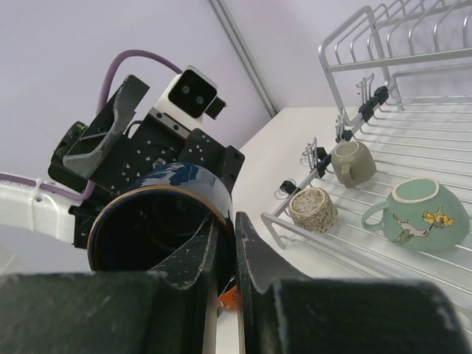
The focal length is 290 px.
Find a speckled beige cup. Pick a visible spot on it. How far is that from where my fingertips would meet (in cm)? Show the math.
Where the fingertips would meet: at (228, 218), depth: about 14.9 cm
Speckled beige cup: at (312, 209), depth: about 43.2 cm
Forward = object depth - fingertip depth = 43.2 - 14.9 = 28.3 cm
Right of the fingertips: about 11.8 cm
Down from the fingertips: about 2.5 cm
Straight-line distance = sqrt(forward^2 + right^2 + down^2) = sqrt(28.3^2 + 11.8^2 + 2.5^2) = 30.8 cm
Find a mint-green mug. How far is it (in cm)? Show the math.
Position in the image: (425, 217)
Opposite edges: (404, 246), (436, 181)
Apparent size = sqrt((436 - 404)^2 + (246 - 181)^2) = 72 px
Actual size: about 8.6 cm
Depth = focal length * actual size / apparent size = 290 * 8.6 / 72 = 34.6 cm
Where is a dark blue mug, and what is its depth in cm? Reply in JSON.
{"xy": [148, 221], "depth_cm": 17.3}
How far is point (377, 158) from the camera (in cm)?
56.4
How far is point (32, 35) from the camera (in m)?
0.633
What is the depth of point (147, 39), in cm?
76.0
